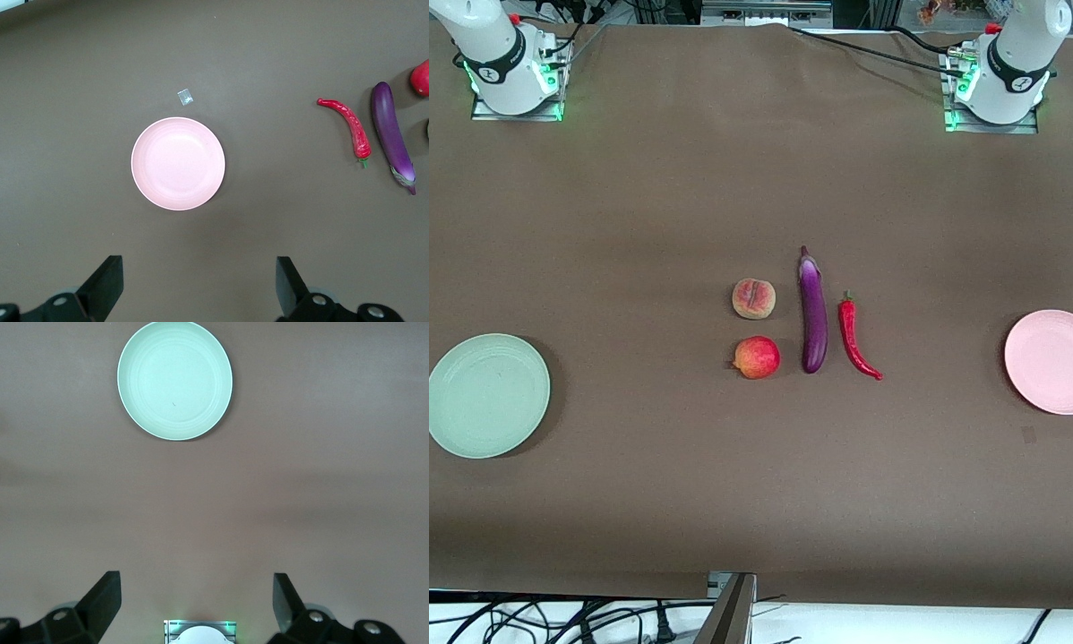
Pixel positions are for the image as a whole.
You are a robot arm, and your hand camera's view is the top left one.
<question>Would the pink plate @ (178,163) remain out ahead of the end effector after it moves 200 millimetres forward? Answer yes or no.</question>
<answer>Yes.</answer>
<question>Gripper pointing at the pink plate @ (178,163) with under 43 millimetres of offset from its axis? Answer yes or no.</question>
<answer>No.</answer>
